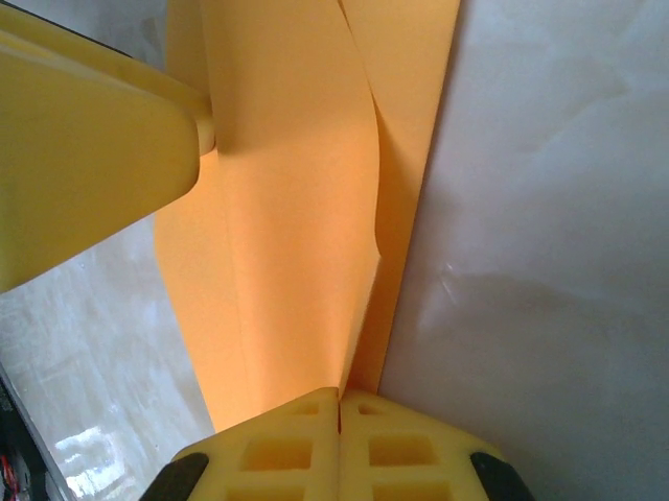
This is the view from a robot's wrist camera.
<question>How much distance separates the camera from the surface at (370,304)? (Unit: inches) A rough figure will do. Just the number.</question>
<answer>3</answer>
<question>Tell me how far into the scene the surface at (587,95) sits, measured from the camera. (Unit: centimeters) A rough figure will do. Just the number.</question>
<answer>6</answer>
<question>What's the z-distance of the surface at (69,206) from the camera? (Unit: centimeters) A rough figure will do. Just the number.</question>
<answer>6</answer>
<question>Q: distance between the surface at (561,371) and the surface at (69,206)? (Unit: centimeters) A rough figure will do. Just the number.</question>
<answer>8</answer>
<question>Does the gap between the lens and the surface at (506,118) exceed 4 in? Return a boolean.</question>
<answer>false</answer>
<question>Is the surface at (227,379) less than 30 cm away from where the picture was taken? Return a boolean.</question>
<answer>true</answer>
